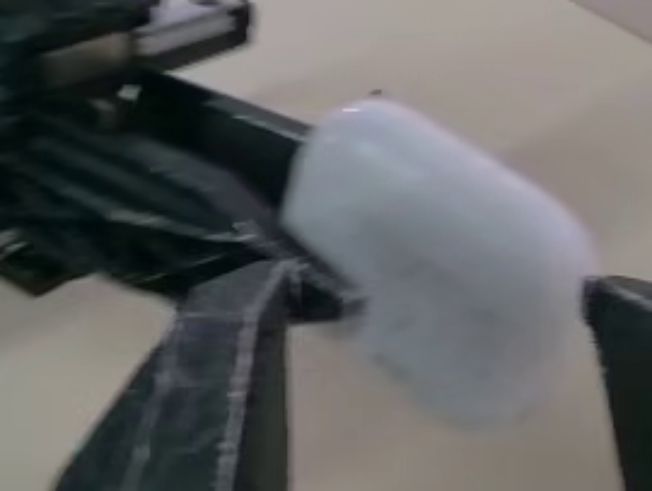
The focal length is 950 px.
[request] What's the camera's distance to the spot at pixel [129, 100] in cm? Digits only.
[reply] 19.7
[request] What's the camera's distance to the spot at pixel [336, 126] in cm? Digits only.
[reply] 14.8
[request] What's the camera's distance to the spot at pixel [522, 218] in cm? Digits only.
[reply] 13.7
